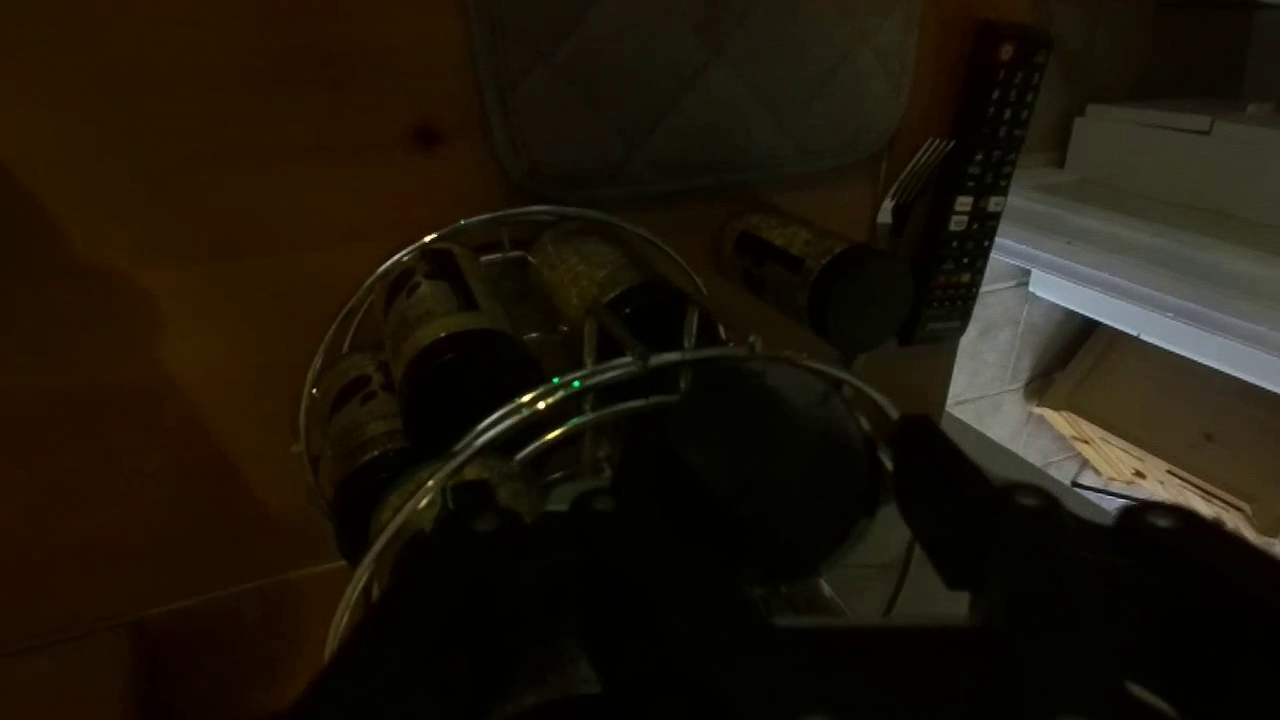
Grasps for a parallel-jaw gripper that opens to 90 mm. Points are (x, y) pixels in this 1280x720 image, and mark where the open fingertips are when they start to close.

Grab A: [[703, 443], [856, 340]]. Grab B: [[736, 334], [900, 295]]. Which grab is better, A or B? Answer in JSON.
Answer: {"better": "B", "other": "slips"}

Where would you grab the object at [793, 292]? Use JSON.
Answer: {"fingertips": [[786, 346], [867, 212]]}

